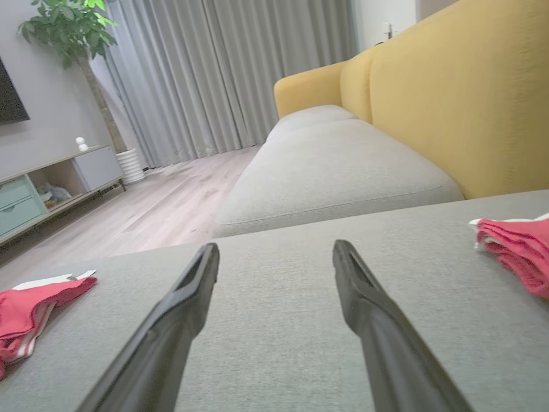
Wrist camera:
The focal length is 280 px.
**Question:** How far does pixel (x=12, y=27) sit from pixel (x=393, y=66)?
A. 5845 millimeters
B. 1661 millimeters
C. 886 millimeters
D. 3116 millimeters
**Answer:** D

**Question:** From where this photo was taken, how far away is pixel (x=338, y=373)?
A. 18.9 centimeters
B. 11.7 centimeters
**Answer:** A

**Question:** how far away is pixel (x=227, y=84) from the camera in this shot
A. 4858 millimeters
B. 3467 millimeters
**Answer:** B

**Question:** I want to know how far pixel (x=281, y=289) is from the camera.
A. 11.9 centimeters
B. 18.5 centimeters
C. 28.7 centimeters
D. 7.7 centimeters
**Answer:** C

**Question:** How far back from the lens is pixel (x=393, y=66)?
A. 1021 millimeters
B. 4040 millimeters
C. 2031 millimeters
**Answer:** A

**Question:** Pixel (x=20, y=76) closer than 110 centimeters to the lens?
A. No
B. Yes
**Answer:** A

